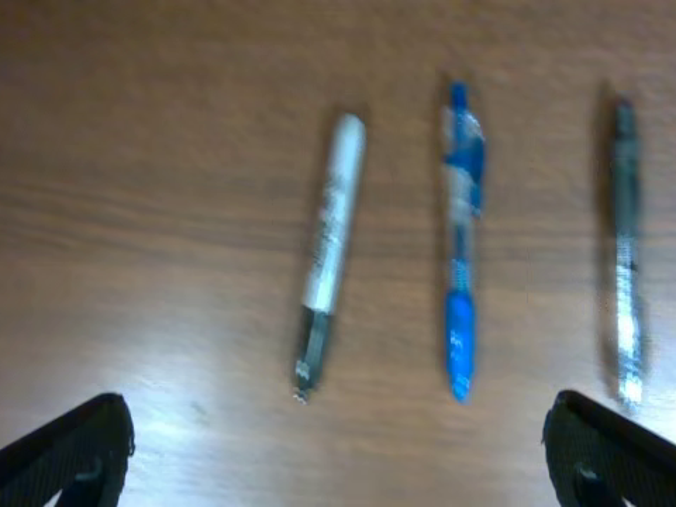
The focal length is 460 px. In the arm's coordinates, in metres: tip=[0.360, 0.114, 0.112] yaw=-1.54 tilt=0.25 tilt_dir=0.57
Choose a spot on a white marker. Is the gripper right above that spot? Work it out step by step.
White marker: pixel (347, 155)
Spot straight below the gripper: (378, 264)
Gap right in the image ≈ -0.013 m
Gap up in the image ≈ 0.049 m
Image right, in the arm's axes = (cos(yaw), sin(yaw)) = (cos(-1.54), sin(-1.54)) = (0.031, -1.000)
Image up, in the arm's axes = (-sin(yaw), cos(yaw)) = (1.000, 0.031)
Move = gap right × image right + gap up × image up = -0.013 × (0.031, -1.000) + 0.049 × (1.000, 0.031) = (0.049, 0.015) m
Goal = tip + move = (0.360, 0.114) + (0.049, 0.015) = (0.409, 0.129) m
Distance to move = √(0.049² + 0.015²) = 0.051 m
Lined up (within 0.02 m)? 0.051 ≥ 0.02, so no
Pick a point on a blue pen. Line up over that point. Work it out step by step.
Blue pen: pixel (465, 142)
Spot straight below the gripper: (378, 264)
Gap right in the image ≈ 0.035 m
Gap up in the image ≈ 0.055 m
Image right, in the arm's axes = (cos(yaw), sin(yaw)) = (cos(-1.54), sin(-1.54)) = (0.031, -1.000)
Image up, in the arm's axes = (-sin(yaw), cos(yaw)) = (1.000, 0.031)
Move = gap right × image right + gap up × image up = 0.035 × (0.031, -1.000) + 0.055 × (1.000, 0.031) = (0.056, -0.033) m
Goal = tip + move = (0.360, 0.114) + (0.056, -0.033) = (0.416, 0.081) m
Distance to move = √(0.056² + (-0.033)²) = 0.065 m
Lined up already (within 0.02 m)? 0.065 ≥ 0.02, so no
